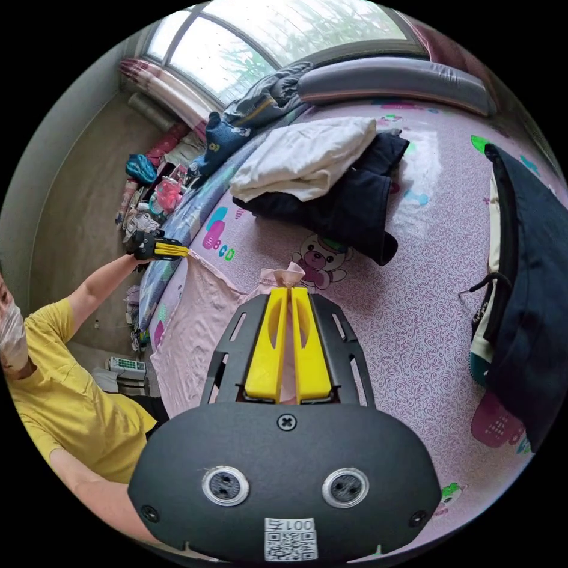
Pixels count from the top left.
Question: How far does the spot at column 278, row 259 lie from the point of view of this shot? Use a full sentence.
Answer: Seen from the camera, the spot at column 278, row 259 lies at a depth of 38.9 cm.

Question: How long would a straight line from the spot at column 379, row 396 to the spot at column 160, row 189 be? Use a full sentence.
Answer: The straight-line distance between the spot at column 379, row 396 and the spot at column 160, row 189 is 186.9 cm.

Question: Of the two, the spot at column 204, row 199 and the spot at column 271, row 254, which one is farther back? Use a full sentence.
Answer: Between the spot at column 204, row 199 and the spot at column 271, row 254, the object deeper in the scene is the spot at column 204, row 199.

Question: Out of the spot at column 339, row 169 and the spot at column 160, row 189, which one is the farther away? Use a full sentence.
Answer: Measured from the camera, the farther of the spot at column 339, row 169 and the spot at column 160, row 189 is the spot at column 160, row 189.

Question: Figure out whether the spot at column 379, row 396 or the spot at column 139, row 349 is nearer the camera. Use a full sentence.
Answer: Between the spot at column 139, row 349 and the spot at column 379, row 396, the one closer to the camera is the spot at column 379, row 396.

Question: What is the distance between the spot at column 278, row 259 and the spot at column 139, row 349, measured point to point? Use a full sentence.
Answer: In the real scene, the spot at column 278, row 259 and the spot at column 139, row 349 are separated by 368.2 cm, point to point.

